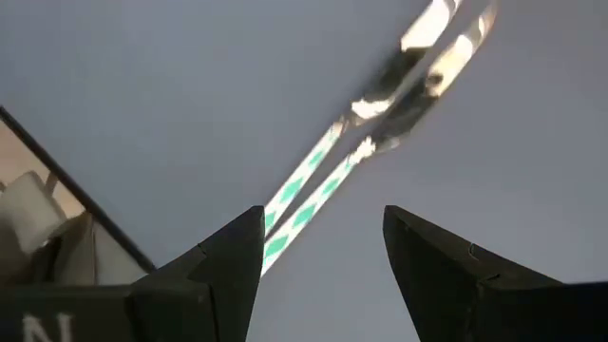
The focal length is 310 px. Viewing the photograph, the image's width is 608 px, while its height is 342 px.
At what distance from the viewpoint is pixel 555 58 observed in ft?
0.505

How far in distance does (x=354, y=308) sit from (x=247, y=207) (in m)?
0.114

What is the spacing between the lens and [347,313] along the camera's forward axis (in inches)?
9.42

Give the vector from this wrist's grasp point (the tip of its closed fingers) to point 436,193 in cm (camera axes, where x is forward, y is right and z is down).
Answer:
(8.3, 7.4, -0.5)

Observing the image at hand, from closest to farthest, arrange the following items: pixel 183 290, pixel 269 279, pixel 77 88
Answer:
pixel 183 290, pixel 269 279, pixel 77 88

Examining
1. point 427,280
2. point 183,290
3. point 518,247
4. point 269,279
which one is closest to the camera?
point 183,290

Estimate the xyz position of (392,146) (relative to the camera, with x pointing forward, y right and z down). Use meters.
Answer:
(0.195, 0.057, -0.015)

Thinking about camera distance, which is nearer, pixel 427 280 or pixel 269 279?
pixel 427 280

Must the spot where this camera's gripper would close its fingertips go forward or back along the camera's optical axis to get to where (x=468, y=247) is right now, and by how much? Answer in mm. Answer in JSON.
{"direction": "back", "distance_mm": 34}

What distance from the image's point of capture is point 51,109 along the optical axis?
0.315 m

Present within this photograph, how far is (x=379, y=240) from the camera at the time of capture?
214 mm

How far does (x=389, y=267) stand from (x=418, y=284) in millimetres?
141

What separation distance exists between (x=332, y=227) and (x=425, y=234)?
0.478 feet

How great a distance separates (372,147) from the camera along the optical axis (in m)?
0.199

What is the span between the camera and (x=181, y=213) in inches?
11.03

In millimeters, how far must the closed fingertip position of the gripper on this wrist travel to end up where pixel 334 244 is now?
125

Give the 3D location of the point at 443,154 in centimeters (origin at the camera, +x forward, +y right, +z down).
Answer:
(18.5, 8.5, -1.0)

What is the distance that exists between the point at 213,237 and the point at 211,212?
0.643 feet

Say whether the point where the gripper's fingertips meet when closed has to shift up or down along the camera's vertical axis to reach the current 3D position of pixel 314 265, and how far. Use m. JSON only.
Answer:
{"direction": "down", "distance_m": 0.055}

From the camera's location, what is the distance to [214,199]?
10.31 inches

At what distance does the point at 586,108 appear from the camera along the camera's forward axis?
0.154m

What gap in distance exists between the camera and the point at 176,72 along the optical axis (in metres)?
0.246

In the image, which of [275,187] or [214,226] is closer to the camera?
[275,187]

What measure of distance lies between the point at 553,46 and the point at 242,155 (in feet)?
0.653

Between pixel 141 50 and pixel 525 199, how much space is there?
296 millimetres

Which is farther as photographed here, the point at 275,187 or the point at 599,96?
the point at 275,187

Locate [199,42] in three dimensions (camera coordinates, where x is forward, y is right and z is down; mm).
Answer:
(231, -76, -97)
